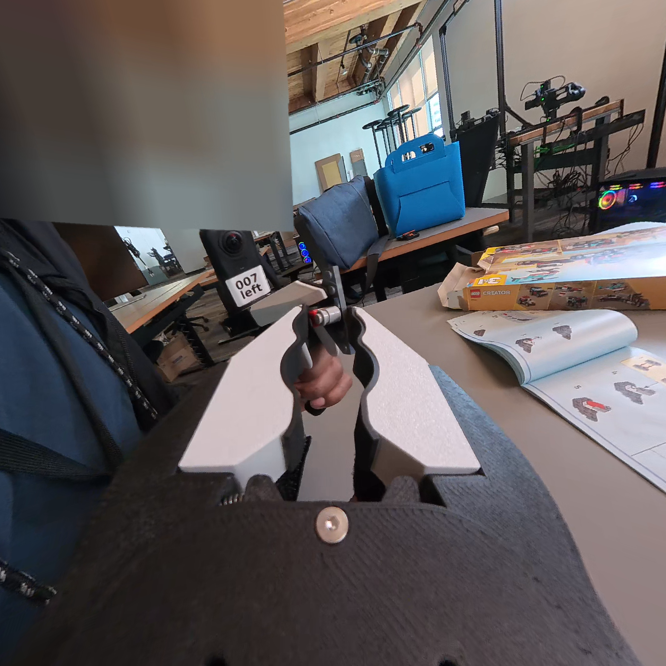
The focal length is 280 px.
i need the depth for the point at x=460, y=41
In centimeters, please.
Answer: 364.8
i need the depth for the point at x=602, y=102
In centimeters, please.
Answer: 213.2
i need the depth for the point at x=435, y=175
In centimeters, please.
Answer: 104.7
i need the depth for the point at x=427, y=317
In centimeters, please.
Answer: 51.0
